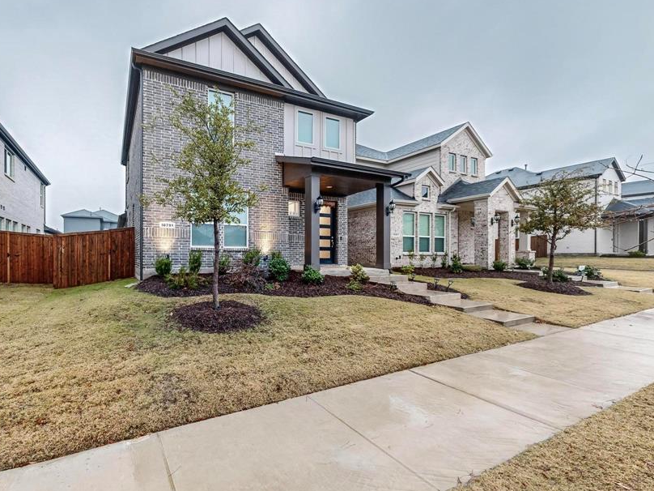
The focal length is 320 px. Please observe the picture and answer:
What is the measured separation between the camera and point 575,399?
363cm

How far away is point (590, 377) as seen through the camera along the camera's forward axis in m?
4.29

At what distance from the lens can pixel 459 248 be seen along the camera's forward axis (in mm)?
19450

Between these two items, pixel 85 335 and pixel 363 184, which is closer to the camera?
pixel 85 335

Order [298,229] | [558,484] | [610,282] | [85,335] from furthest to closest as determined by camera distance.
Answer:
[610,282]
[298,229]
[85,335]
[558,484]

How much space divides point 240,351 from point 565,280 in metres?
14.1

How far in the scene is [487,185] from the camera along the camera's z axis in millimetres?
17783

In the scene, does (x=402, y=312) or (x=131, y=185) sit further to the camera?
(x=131, y=185)

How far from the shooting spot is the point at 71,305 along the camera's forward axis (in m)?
6.94

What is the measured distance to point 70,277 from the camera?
1048 centimetres

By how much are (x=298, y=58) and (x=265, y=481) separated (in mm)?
31986

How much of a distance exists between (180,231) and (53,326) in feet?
14.7

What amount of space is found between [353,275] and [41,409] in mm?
7851

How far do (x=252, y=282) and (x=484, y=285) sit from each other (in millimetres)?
8476

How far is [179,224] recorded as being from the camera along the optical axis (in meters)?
9.52

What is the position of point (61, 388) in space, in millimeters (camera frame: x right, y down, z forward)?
(-2959, 1591, 3481)

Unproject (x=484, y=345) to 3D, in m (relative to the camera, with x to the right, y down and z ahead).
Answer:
(2.80, 1.79, 5.68)

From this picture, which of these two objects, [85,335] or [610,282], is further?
[610,282]

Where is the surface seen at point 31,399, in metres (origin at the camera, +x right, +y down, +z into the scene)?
(-3.08, 1.61, 3.25)

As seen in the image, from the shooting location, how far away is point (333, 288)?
893 cm

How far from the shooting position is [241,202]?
615 centimetres

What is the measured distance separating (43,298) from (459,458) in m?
10.6

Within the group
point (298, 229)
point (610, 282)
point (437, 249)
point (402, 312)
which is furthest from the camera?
point (437, 249)
